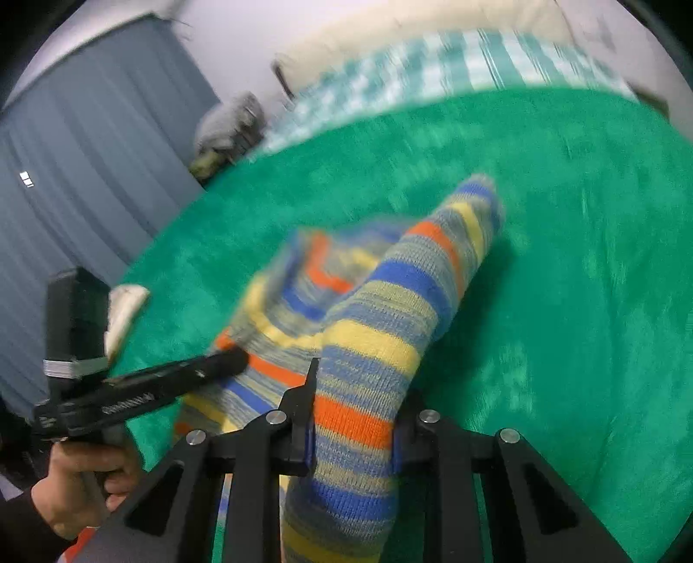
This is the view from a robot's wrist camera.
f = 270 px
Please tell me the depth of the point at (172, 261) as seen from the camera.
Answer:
58.5 cm.
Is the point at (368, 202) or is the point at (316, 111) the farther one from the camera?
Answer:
The point at (316, 111).
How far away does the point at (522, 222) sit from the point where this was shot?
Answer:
20.0 cm.
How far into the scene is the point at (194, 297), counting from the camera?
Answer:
38.2 cm.
